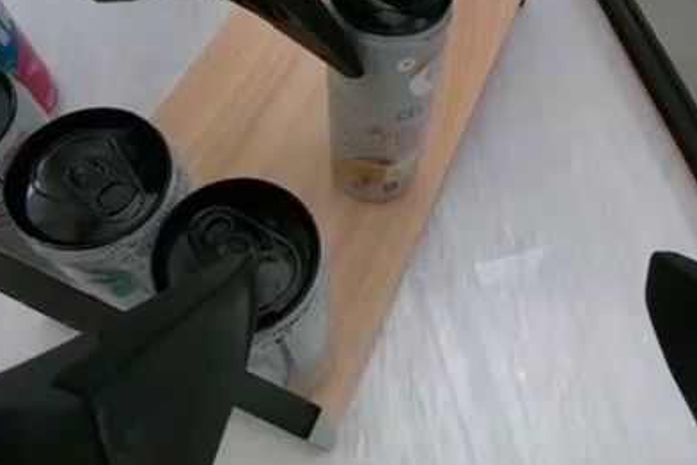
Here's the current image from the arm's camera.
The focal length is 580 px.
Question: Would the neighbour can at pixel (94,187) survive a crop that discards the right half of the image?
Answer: yes

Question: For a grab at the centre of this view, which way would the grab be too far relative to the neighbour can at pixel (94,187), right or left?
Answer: right

